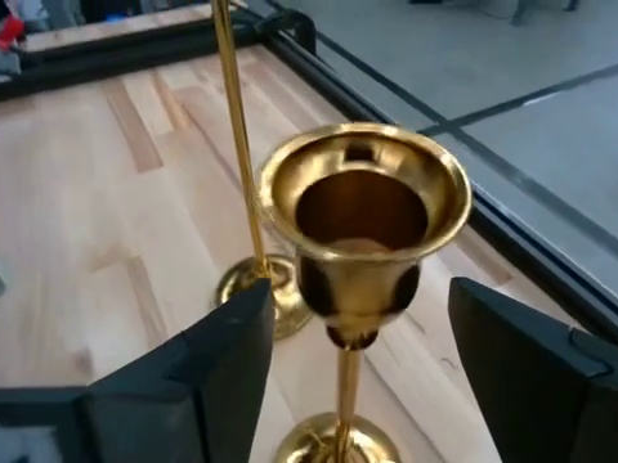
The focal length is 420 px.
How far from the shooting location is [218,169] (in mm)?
380

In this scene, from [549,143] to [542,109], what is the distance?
31.2 cm

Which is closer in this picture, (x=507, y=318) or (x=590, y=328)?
(x=507, y=318)

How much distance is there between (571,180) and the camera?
1712mm

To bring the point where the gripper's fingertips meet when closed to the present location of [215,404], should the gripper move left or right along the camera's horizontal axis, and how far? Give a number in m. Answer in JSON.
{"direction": "left", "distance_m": 0.030}

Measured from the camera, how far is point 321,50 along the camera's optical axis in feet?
8.610

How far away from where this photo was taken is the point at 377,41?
272.0cm

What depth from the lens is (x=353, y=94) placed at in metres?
0.442

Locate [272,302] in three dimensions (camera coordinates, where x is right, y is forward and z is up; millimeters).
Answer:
(-9, 105, -18)

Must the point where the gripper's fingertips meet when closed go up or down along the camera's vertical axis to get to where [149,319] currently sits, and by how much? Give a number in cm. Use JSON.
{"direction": "down", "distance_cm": 3.8}

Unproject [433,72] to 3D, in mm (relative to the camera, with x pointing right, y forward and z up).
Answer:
(727, 2401, 929)

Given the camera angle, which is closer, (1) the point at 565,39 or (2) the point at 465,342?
(2) the point at 465,342

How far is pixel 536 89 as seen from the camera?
7.361 ft

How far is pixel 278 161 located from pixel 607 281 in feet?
5.390

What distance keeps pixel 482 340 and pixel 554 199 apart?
1.825 m

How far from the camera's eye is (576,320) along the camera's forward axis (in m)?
0.266

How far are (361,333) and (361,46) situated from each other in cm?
286.1

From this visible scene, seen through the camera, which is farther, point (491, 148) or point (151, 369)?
point (491, 148)

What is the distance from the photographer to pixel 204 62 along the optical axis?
21.01 inches

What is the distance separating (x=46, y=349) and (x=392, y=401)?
210 millimetres

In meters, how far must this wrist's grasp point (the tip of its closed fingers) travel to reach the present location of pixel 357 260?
0.046

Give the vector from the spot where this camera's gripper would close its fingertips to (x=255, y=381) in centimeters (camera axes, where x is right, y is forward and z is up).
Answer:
(-2.7, -2.2, -1.2)

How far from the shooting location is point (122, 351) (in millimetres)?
259

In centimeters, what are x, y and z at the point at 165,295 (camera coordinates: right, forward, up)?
(-9.7, 28.8, -4.3)

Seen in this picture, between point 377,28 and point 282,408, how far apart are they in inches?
120.60

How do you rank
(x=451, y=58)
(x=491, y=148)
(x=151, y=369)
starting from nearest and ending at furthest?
1. (x=151, y=369)
2. (x=491, y=148)
3. (x=451, y=58)

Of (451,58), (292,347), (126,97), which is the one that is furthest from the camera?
(451,58)
